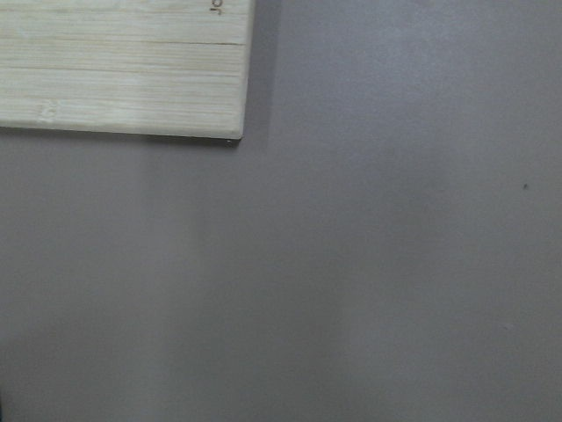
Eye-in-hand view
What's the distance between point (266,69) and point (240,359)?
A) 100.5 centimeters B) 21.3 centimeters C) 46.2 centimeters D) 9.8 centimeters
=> B)
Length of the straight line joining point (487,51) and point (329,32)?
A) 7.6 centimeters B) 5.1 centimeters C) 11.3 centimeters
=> C)
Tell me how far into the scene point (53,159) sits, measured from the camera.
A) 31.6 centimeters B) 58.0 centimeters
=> A)
